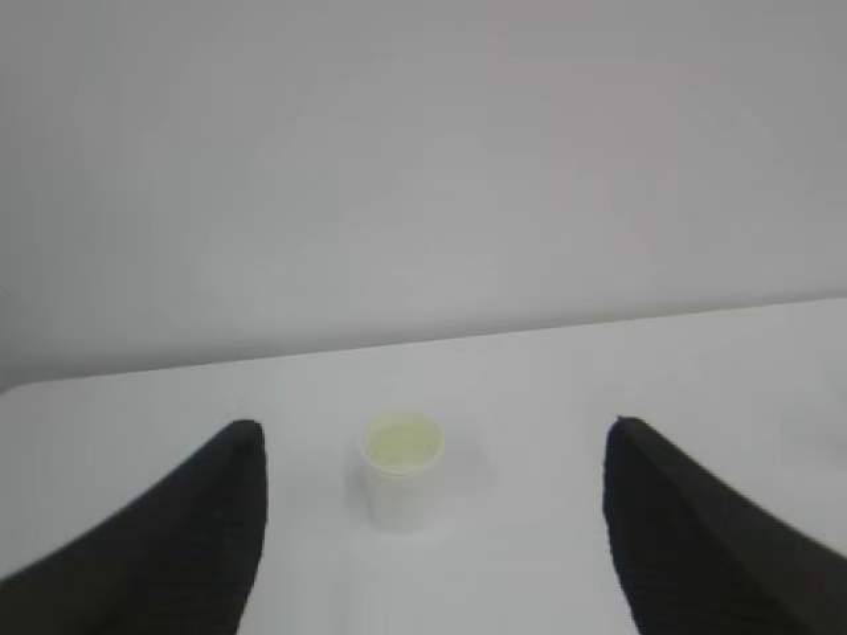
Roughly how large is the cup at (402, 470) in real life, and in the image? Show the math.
Real size ~ 10.0 cm
Edges: (402, 409), (402, 532)
Size in pixels = 532 - 409 = 123 px
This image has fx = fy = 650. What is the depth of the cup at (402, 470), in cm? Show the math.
Distance = focal length * real size / size in pixels = 650 * 10.0 / 123 = 52.8 cm
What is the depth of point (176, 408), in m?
0.666
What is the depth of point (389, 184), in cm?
64.4
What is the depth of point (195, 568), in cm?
8.4
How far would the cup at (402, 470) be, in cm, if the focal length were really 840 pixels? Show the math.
Distance = focal length * real size / size in pixels = 840 * 10.0 / 123 = 68.3 cm
